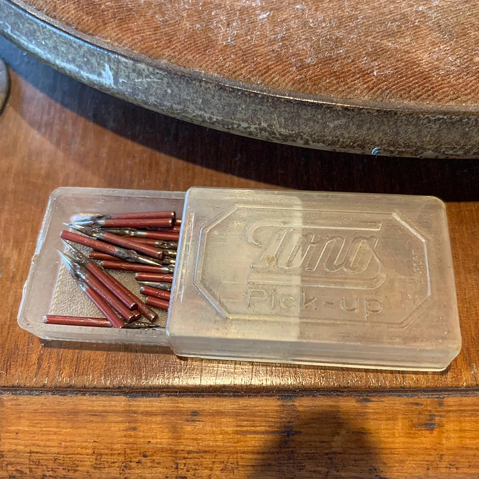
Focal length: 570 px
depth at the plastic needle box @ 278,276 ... 0.083 metres.
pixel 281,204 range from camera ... 0.089 metres.
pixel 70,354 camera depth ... 0.083 metres.
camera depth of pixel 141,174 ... 0.097 metres.
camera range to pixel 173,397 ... 0.080 metres.
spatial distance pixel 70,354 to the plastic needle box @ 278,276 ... 0.032 metres.
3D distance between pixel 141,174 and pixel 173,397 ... 0.038 metres.
